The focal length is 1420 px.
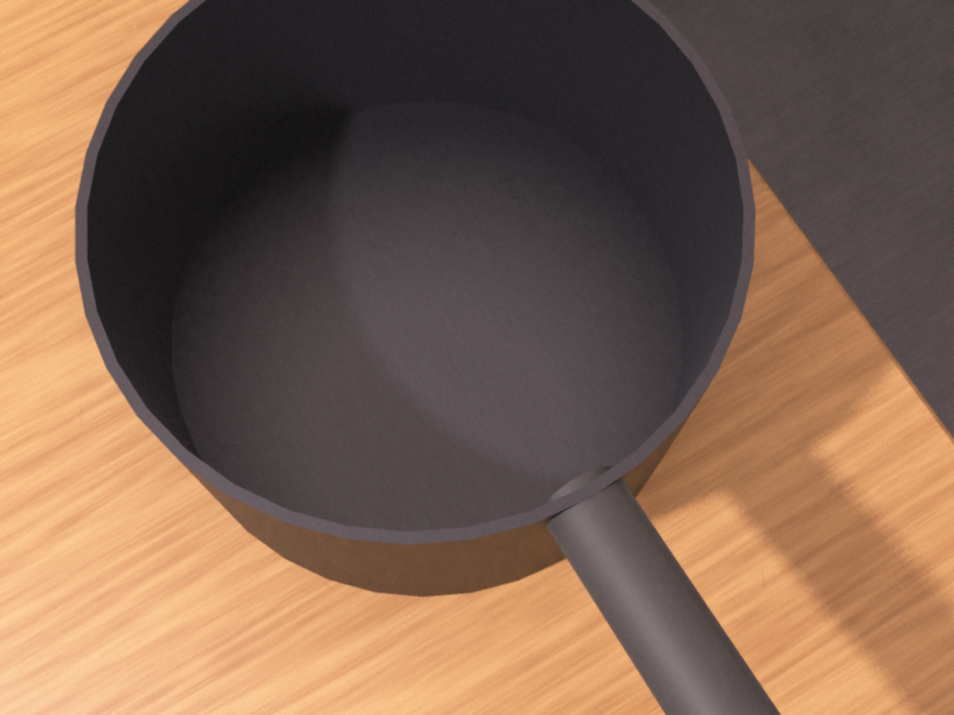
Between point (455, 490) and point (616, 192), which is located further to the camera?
point (616, 192)

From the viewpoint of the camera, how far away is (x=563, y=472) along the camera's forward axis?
428 mm

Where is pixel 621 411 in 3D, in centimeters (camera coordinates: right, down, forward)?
(4.4, 1.7, 43.4)

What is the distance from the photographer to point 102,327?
34.5 cm

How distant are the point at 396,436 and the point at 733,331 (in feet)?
0.412

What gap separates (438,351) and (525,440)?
3.9 centimetres

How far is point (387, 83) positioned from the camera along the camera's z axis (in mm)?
454

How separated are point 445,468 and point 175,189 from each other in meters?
0.115

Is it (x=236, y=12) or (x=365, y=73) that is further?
(x=365, y=73)

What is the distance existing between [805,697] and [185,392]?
205 millimetres

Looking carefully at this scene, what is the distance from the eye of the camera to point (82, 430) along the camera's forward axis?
43.6 cm

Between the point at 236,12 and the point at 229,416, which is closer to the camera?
the point at 236,12

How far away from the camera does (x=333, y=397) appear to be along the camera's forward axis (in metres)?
0.435

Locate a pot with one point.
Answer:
[431, 291]

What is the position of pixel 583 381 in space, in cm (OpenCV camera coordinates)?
(3.3, 0.7, 43.7)

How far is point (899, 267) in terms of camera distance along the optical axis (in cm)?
118.1

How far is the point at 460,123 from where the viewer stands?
464mm

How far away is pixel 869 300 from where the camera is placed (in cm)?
117.1
